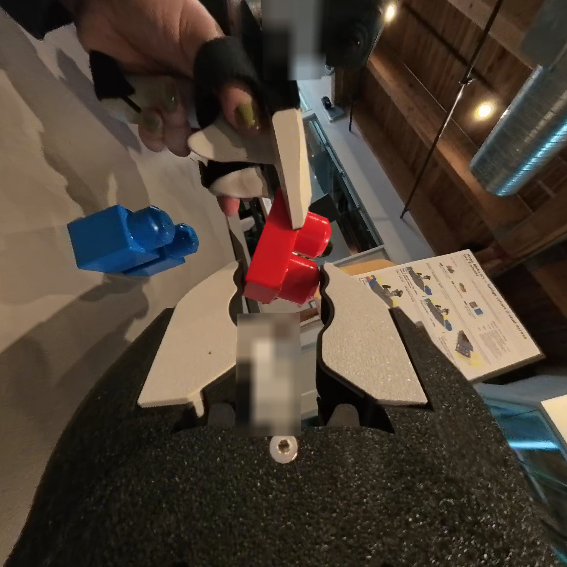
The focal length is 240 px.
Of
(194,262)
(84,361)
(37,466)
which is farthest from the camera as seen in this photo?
(194,262)

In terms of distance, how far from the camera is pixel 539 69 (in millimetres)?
1442

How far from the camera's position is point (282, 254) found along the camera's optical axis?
0.411ft

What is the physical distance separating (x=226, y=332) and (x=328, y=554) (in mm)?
57

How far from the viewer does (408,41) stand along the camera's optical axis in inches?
136.47

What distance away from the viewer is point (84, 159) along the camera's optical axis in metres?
0.19

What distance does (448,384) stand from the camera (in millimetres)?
65

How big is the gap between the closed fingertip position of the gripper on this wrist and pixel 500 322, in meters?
0.66

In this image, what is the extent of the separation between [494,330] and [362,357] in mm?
661

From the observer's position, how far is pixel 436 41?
3.04 meters

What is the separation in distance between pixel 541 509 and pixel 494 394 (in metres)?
2.39

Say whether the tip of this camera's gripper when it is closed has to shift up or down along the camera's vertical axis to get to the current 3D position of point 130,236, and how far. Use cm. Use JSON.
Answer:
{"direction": "up", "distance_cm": 2.0}

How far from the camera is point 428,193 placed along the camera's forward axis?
414.9 cm

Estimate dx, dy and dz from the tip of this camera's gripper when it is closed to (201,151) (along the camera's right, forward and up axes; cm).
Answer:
(-4.2, -2.0, 5.9)

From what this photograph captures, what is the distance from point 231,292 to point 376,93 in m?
6.14

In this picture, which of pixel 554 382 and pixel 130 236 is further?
pixel 554 382

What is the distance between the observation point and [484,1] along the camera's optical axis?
6.690 ft

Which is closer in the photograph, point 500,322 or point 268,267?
point 268,267

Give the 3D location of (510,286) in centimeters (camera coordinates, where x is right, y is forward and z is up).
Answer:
(301.7, 316.7, -3.3)

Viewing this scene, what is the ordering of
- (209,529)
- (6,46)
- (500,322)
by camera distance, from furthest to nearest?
(500,322) → (6,46) → (209,529)

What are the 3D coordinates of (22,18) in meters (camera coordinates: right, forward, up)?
(-0.139, 0.126, 0.140)

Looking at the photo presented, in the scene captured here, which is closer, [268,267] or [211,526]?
[211,526]

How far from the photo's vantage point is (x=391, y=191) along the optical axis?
448.1cm

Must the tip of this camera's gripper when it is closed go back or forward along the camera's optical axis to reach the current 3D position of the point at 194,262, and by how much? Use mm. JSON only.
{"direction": "forward", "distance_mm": 192}

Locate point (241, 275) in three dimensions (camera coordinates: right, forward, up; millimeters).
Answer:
(-21, 116, 4)

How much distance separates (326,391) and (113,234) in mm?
157

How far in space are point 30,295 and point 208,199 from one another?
1.471ft
